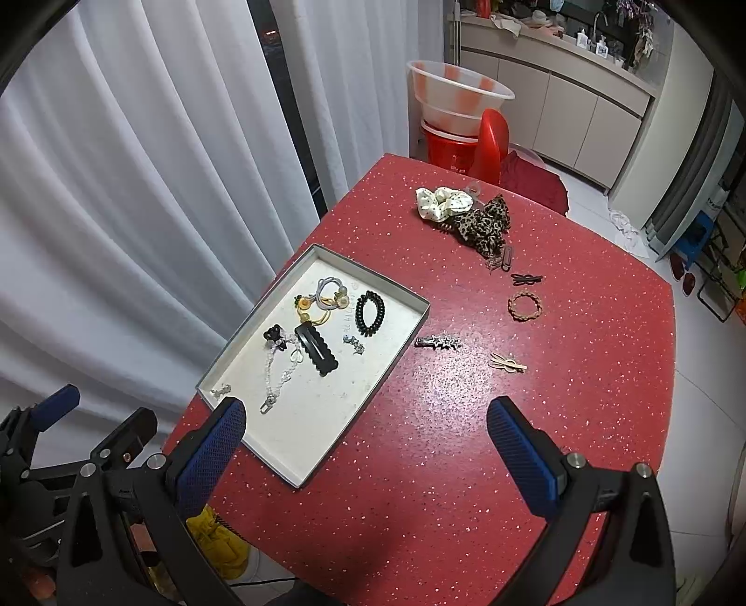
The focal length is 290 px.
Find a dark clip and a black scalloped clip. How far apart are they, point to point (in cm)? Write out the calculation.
Dark clip: pixel (528, 278), depth ≈ 40.4 cm
Black scalloped clip: pixel (316, 347), depth ≈ 38.8 cm
Offset across the image ≈ 34.4 cm
Depth offset = 40.4 − 38.8 = 1.6 cm
Distance = √(offset across the image² + depth offset²) = √(34.4² + 1.6²) = 34.4 cm
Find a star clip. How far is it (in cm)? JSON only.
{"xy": [438, 342], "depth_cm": 37.5}
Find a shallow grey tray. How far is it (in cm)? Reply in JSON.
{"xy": [299, 480], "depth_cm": 31.2}
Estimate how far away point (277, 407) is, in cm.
36.3
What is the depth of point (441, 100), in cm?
85.3
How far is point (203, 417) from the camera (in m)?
0.368
